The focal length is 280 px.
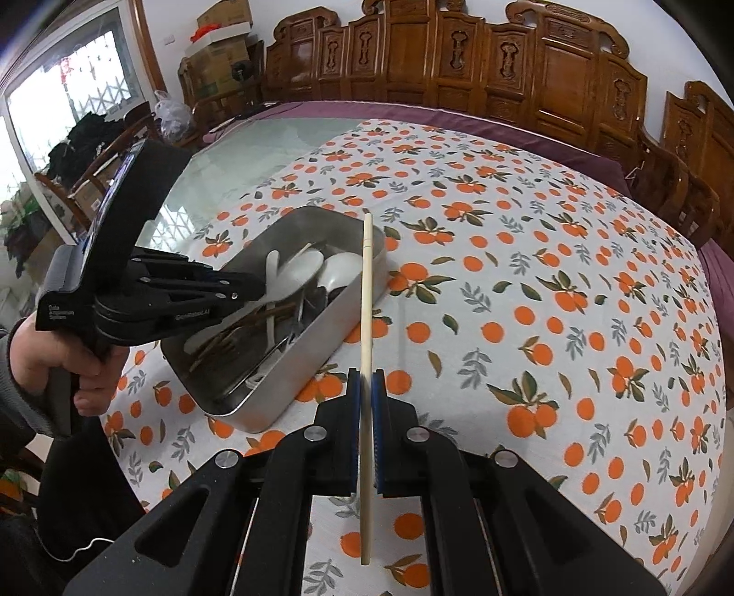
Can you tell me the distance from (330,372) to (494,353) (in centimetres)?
14.0

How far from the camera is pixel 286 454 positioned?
0.225ft

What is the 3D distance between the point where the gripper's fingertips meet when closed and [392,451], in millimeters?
55

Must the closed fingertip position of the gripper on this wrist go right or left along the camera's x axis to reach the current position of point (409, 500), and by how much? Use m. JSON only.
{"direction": "right", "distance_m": 0.030}

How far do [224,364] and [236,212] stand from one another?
0.27 meters

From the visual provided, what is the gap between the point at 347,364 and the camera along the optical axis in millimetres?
233

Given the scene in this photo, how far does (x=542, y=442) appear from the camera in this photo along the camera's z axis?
0.17m

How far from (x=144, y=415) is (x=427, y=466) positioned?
300mm

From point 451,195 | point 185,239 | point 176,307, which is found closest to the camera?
point 176,307

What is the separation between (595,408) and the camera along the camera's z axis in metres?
0.17

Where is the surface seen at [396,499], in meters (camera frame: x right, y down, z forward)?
(0.022, 0.134, 0.166)

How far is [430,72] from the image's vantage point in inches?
35.35

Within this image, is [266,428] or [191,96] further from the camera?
[191,96]

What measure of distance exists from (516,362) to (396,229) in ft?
0.66

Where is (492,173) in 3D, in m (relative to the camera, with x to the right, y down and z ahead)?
(0.211, -0.224, 0.394)

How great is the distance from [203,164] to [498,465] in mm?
850

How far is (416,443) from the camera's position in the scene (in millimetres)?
74

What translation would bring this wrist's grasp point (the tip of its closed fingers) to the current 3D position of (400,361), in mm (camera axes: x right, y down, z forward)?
(28, 7, 100)

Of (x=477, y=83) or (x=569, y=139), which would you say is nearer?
(x=569, y=139)

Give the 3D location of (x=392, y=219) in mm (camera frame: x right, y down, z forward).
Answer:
(33, -111, 339)

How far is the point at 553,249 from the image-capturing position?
28.5 centimetres

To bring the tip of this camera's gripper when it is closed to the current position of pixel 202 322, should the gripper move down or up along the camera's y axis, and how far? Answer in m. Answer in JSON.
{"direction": "up", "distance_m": 0.029}

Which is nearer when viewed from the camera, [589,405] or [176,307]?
[176,307]

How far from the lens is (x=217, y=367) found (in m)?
0.24

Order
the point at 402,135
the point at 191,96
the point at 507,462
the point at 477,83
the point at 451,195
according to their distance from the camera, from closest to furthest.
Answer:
the point at 507,462, the point at 451,195, the point at 402,135, the point at 477,83, the point at 191,96

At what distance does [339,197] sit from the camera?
382 mm

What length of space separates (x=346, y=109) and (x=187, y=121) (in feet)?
3.64
